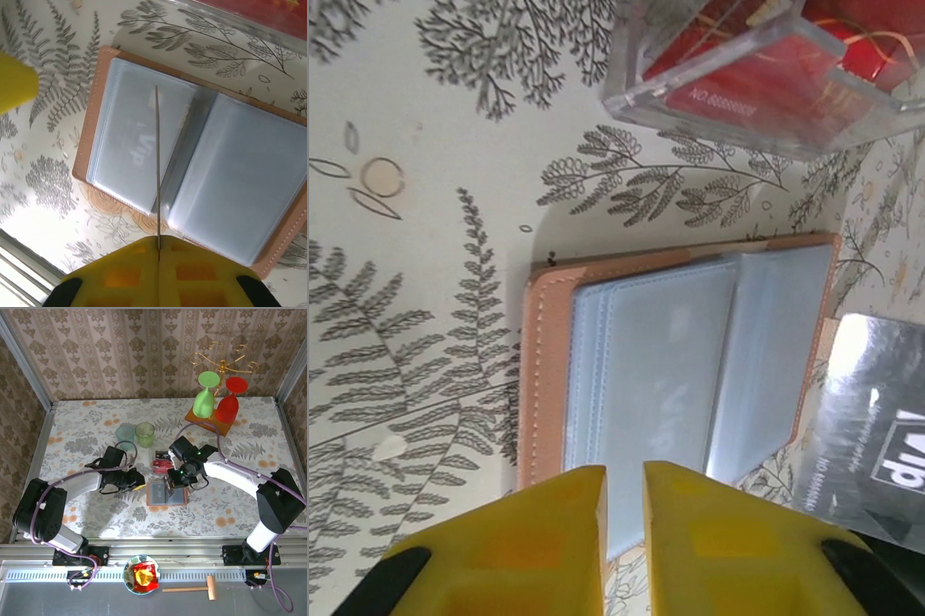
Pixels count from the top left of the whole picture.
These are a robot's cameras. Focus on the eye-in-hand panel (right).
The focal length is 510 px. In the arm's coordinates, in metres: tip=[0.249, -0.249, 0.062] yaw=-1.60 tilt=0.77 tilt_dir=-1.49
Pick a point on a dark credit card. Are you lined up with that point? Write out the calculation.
Dark credit card: pixel (909, 447)
Where the gripper would land if lowered straight down: (490, 391)
Error right in the image: about 0.103 m
Error up in the image: about -0.036 m
Image right, in the arm's axes = (cos(yaw), sin(yaw)) = (cos(-1.60), sin(-1.60)) = (-0.029, -1.000)
Image up, in the arm's axes = (-sin(yaw), cos(yaw)) = (1.000, -0.029)
Move = error right * image right + error up * image up = 0.103 * (-0.029, -1.000) + (-0.036) * (1.000, -0.029) = (-0.039, -0.102) m
New position = tip + move = (0.249, -0.249) + (-0.039, -0.102) = (0.210, -0.351) m
Distance to move = sqrt((-0.039)^2 + (-0.102)^2) = 0.109 m
Lined up (within 0.02 m)? 0.109 >= 0.02, so no
